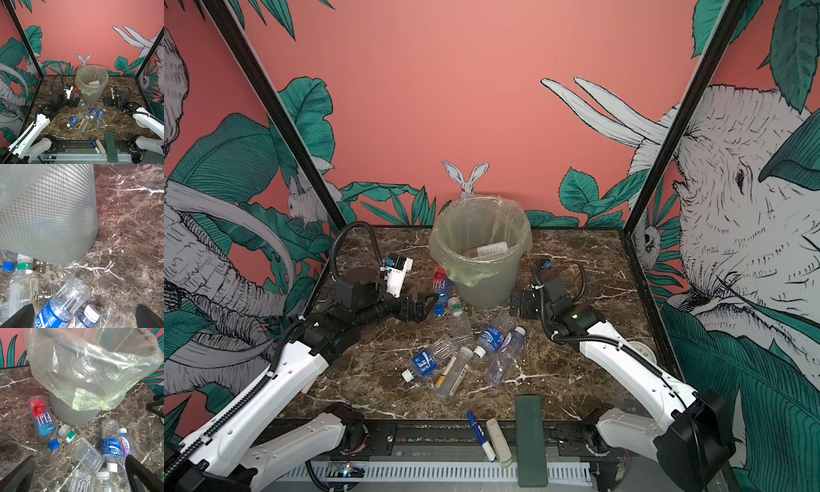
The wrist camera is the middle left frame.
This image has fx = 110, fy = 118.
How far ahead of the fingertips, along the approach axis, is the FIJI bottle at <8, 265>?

The FIJI bottle at <8, 265>: 194 millimetres.

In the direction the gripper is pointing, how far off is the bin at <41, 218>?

62 millimetres in the pointing direction.

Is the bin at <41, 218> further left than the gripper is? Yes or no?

yes

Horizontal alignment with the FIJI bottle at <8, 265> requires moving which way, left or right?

Left, as far as I can tell.

